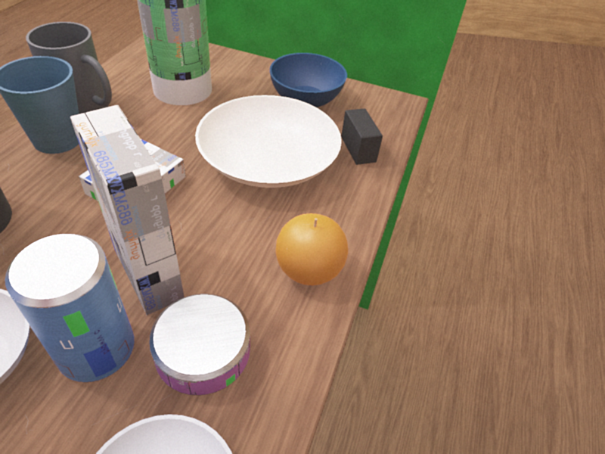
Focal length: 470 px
1. What's the depth to the cup at (44,105)?
About 540 millimetres
2. Along the viewing direction, how far away is the mug at (76,59)?
About 593 millimetres
3. Ranking the can at (200,343) and the bowl at (268,141) by distance from the camera, which comes out farther?
The bowl
4. Give the depth of pixel (110,313) relative to the camera.
About 361 millimetres
5. What's the camera's distance to pixel (209,442)?
About 358 millimetres
6. What's the distance from my viewpoint to pixel (150,272)?
About 411 millimetres
